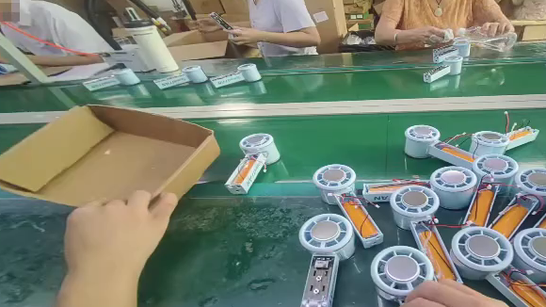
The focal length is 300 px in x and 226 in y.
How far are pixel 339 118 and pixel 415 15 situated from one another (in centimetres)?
59.6

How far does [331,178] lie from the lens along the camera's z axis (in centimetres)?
40.6

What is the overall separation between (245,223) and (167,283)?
12.0cm

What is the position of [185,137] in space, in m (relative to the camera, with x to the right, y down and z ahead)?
(-0.140, -0.035, 0.600)

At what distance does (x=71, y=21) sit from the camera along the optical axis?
182.1cm

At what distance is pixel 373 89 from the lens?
1456 mm

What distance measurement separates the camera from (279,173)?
0.622 m

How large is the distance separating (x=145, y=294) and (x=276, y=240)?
0.158m

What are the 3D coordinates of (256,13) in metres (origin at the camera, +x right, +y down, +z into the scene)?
(-0.056, -0.860, 1.522)

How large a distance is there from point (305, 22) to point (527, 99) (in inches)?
41.44

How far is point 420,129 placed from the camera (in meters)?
0.469

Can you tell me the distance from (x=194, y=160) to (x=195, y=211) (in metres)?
0.101

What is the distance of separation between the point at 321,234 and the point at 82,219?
26.1cm

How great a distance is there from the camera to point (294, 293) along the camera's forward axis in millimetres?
328

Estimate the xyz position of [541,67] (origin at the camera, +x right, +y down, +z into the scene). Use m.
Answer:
(1.166, -0.520, 1.048)

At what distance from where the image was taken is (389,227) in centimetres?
38.3

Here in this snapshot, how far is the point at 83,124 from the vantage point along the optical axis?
602 millimetres

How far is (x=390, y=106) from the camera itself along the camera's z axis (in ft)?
3.614
